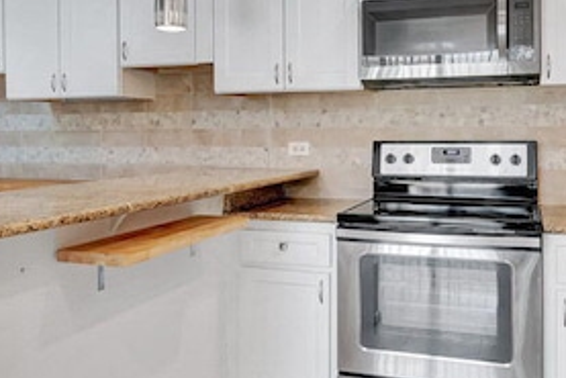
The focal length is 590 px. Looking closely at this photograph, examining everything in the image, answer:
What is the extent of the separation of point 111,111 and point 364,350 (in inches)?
84.1

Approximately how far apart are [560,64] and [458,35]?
425mm

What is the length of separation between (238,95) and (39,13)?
1.15 meters

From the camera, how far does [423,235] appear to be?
216 centimetres

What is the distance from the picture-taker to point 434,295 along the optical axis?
2200mm

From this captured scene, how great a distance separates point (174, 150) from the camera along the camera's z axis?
3.41 metres

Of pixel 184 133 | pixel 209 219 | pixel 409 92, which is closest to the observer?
pixel 209 219

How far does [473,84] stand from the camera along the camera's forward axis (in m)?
2.47

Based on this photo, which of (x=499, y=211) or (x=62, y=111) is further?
(x=62, y=111)

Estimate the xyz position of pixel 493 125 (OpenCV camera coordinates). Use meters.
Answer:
(0.99, -0.30, 2.62)

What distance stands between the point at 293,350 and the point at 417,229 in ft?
2.52

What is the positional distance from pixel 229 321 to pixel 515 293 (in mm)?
1198

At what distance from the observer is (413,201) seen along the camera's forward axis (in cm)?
260

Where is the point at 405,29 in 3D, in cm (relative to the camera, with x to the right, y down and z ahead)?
(53, -68, 240)

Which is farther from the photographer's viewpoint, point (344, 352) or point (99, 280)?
point (344, 352)

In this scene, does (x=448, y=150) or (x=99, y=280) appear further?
(x=448, y=150)

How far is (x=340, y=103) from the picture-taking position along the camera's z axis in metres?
2.94

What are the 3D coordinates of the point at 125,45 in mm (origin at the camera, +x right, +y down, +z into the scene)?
(-783, -737, 3045)

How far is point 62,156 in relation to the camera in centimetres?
374

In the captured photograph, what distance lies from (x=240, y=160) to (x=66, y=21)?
115 centimetres

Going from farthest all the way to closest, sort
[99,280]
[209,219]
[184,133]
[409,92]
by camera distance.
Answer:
[184,133]
[409,92]
[209,219]
[99,280]

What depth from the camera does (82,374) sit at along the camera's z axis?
181 centimetres

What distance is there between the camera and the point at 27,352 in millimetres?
1622
